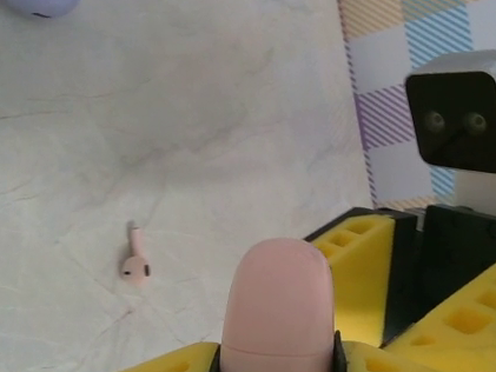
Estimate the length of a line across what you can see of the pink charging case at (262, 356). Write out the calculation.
True size ≈ 1.9 cm
Edge pixels: (220, 356), (331, 356)
Size in pixels = 331 − 220 = 111 px
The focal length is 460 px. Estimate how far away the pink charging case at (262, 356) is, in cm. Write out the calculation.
Depth = focal length × true size / size in pixels = 460 × 1.9 / 111 = 7.9 cm
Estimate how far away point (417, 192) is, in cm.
71.5
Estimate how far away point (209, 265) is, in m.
0.315
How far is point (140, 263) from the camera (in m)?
0.245
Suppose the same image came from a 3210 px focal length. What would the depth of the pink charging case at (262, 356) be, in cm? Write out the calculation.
Depth = focal length × true size / size in pixels = 3210 × 1.9 / 111 = 54.9 cm
